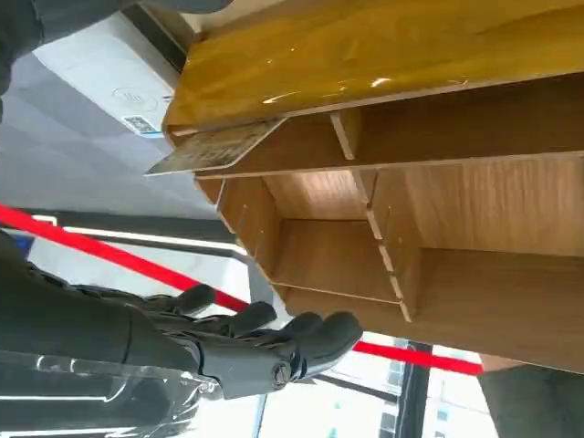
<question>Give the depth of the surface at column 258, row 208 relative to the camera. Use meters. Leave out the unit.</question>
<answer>0.283</answer>
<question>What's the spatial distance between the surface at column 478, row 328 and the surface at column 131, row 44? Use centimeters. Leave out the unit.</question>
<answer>25.9</answer>
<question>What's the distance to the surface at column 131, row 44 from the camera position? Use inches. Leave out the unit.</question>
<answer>8.4</answer>
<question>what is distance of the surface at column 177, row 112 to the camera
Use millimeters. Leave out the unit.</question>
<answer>212</answer>
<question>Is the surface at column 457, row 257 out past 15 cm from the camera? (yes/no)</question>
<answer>Yes.</answer>
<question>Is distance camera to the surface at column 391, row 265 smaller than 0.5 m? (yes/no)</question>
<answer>Yes.</answer>
